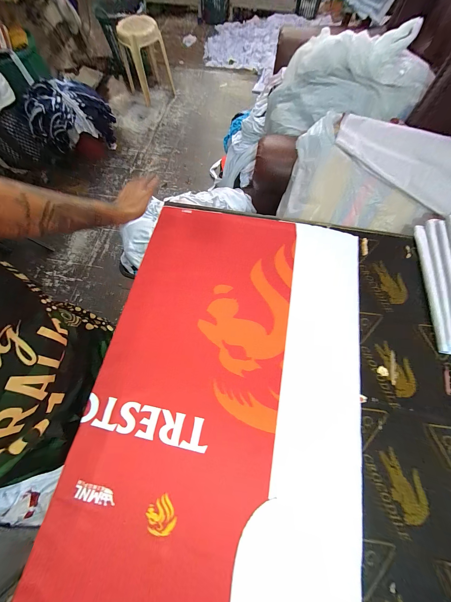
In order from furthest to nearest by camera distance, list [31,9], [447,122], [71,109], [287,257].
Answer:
[31,9] > [71,109] > [447,122] > [287,257]

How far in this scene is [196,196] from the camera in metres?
0.962

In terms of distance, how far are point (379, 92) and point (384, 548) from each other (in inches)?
43.63

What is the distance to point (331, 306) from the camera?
568mm

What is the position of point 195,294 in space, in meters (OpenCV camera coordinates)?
(-0.070, -0.014, 0.501)

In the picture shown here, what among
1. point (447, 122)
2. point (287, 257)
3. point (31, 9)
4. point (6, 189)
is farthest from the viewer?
point (31, 9)

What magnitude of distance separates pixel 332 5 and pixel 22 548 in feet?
8.767

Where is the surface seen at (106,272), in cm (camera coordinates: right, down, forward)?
(-78.7, -18.8, 141.7)

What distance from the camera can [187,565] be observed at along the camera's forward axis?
13.59 inches

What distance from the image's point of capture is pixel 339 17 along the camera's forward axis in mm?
1063

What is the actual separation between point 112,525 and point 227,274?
51.3cm

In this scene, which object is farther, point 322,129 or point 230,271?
point 322,129

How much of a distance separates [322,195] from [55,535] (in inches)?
36.26

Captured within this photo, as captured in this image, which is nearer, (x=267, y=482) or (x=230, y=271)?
(x=267, y=482)

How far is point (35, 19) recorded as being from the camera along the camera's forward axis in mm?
1592

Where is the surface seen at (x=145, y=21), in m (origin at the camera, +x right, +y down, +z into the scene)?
(-0.573, -1.988, 1.523)

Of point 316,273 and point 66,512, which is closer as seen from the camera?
point 66,512

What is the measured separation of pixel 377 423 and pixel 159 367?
44.0 centimetres

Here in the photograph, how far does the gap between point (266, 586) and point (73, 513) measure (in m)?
0.380

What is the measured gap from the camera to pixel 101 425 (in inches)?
16.14

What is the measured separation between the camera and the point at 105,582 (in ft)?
1.128

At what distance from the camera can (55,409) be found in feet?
1.071

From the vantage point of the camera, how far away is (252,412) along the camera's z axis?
16.38 inches
